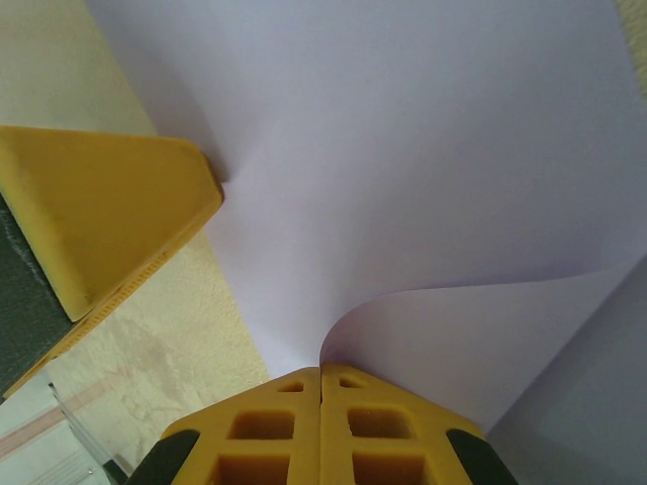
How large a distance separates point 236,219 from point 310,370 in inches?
1.64

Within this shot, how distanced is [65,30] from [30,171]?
88mm

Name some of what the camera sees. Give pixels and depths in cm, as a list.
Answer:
- sheet (404, 152): 6.3 cm

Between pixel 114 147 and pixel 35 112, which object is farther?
pixel 35 112

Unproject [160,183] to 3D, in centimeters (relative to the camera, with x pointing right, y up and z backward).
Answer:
(-3.3, 1.2, -8.2)

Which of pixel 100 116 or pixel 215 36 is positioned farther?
pixel 100 116

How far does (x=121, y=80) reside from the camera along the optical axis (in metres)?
0.113

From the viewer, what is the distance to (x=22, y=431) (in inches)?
22.08

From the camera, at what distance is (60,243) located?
6.6 centimetres

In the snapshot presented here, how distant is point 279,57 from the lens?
2.87 inches

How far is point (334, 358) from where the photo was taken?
0.095 metres

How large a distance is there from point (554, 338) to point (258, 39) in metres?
0.072

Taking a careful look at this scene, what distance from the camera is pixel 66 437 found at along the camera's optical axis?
1.966 feet

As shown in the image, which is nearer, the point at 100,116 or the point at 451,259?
the point at 451,259

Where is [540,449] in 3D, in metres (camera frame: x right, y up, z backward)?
(0.038, -0.036, -0.068)

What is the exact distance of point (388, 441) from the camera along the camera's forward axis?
2.40 inches

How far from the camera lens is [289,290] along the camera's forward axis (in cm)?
9.8

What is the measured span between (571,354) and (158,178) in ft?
0.263
